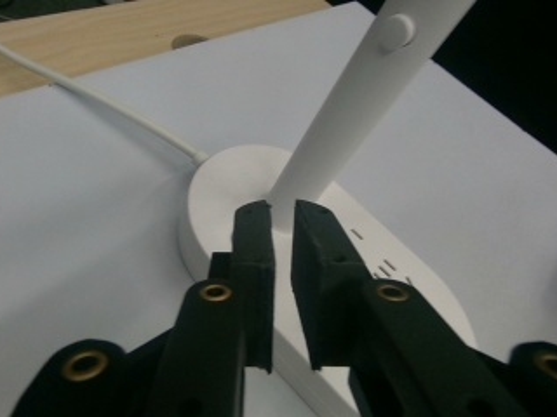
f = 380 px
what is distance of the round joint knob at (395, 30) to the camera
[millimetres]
around 114 mm
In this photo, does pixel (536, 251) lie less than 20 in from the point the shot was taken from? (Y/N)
Y
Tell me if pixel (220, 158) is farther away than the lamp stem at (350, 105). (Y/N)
Y
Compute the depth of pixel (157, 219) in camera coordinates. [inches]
around 8.2 in
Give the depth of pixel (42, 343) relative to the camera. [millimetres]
around 153 mm
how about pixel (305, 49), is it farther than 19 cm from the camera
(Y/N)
Y
